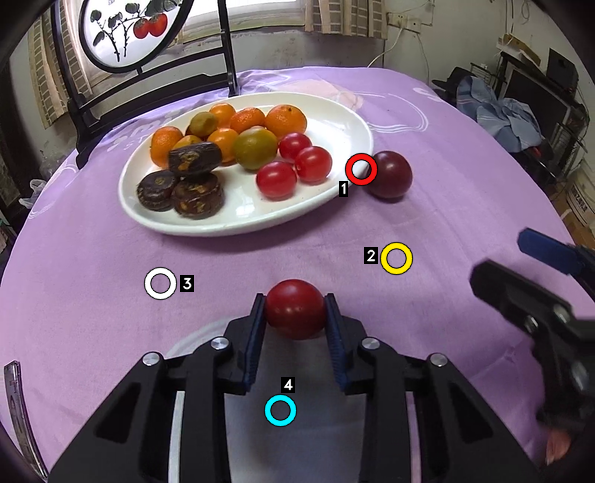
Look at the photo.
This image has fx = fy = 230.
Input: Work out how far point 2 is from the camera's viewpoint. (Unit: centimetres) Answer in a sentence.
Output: Point 2 lies at roughly 15.3 centimeters from the camera.
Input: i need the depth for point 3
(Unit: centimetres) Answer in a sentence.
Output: The distance between the camera and point 3 comes out to 14.5 centimeters.
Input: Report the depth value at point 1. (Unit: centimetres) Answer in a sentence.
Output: Point 1 sits 15.2 centimeters from the camera.
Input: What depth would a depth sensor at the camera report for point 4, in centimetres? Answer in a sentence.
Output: The scene depth at point 4 is 10.1 centimeters.
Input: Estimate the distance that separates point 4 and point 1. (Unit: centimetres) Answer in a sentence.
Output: The vector from point 4 to point 1 has a length of 16.2 centimeters.
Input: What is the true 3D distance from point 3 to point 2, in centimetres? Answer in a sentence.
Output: A straight line from point 3 to point 2 would be 17.3 centimeters long.
